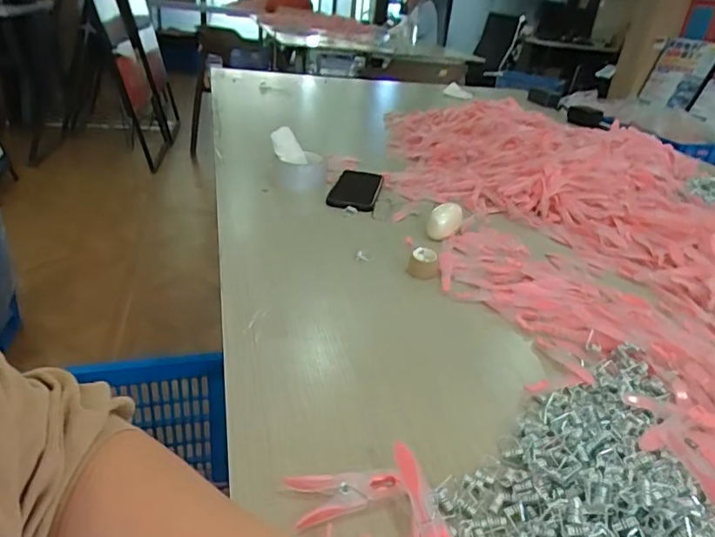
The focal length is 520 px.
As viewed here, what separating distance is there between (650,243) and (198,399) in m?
0.782

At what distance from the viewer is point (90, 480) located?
10.18 inches

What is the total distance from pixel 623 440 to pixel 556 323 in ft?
0.595

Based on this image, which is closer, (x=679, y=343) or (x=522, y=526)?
(x=522, y=526)

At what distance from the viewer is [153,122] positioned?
196.1cm

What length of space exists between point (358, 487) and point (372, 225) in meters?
0.421

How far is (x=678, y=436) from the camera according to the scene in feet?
1.225

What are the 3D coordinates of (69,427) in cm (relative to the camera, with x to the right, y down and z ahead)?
(-14.9, 8.2, 27.0)

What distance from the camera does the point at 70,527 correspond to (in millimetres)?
251

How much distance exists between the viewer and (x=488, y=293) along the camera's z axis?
1.886ft

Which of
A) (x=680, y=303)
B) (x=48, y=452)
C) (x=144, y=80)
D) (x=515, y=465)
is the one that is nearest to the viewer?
(x=48, y=452)

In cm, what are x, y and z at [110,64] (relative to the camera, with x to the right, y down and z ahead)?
(-86.2, -71.2, 181.8)

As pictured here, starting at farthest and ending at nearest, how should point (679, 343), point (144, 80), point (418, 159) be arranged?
1. point (144, 80)
2. point (418, 159)
3. point (679, 343)

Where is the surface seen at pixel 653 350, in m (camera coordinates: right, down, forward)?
(0.276, 0.077, 0.486)

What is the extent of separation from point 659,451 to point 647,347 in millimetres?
148

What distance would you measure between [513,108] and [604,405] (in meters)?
0.926

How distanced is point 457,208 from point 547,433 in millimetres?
396

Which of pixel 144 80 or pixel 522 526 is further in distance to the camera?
pixel 144 80

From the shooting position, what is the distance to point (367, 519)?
33.6 centimetres

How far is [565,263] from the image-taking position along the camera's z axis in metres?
0.681

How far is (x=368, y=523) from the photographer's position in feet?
1.099

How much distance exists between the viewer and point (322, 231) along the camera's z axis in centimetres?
66.9

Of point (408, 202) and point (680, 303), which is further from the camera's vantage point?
point (408, 202)
